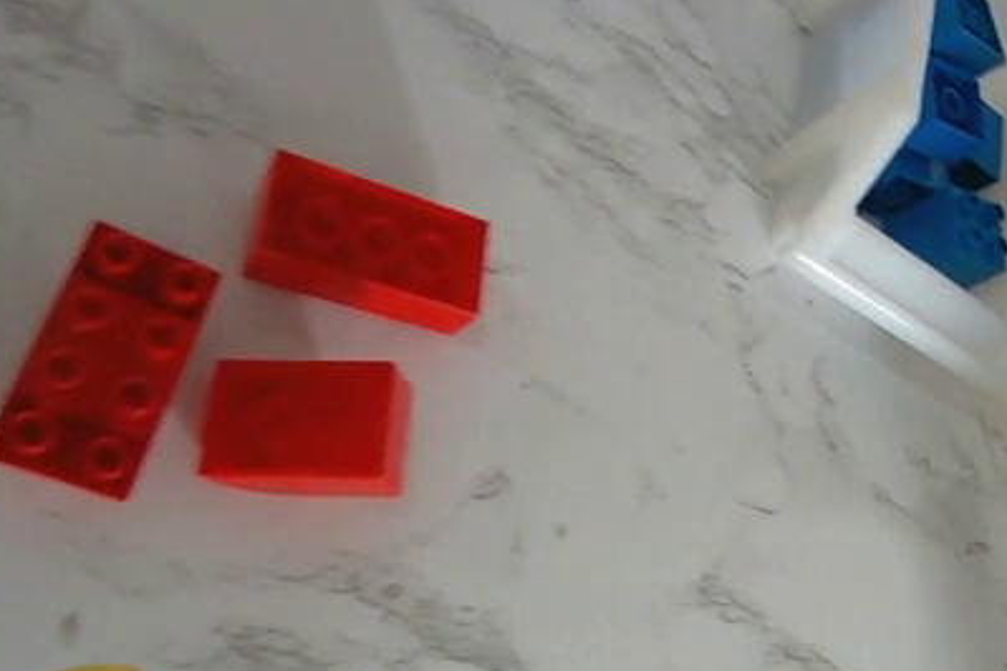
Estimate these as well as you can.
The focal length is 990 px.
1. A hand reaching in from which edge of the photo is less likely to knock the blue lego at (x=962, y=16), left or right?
left
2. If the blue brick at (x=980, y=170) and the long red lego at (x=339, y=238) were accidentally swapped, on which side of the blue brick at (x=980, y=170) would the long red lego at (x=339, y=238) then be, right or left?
right
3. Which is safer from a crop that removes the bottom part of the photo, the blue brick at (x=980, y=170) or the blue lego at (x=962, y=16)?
the blue lego
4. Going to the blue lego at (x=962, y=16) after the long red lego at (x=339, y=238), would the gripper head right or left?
right
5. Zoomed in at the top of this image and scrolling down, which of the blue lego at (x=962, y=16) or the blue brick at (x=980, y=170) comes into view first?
the blue lego
